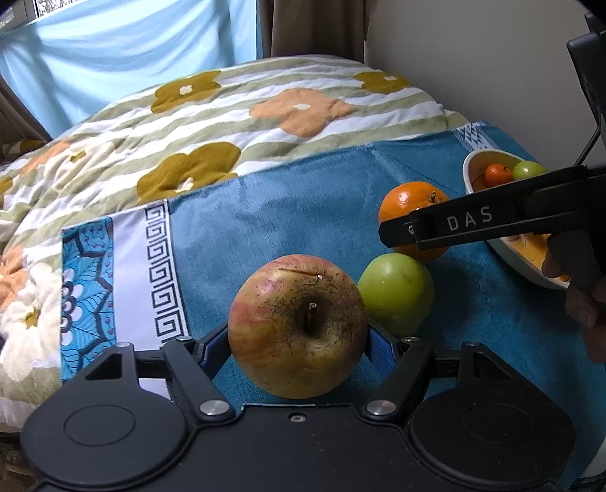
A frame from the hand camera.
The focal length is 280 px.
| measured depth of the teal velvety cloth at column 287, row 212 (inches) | 10.0 |
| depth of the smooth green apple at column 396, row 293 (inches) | 6.3 |
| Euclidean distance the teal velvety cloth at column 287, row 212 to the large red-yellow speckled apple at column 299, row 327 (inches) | 6.2 |
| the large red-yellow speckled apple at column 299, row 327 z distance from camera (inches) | 4.5 |
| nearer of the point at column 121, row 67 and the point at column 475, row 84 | point at column 475, row 84 |
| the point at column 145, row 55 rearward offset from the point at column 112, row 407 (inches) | 34.2 |
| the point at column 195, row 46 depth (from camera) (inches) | 39.9 |
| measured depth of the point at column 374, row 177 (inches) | 11.0 |
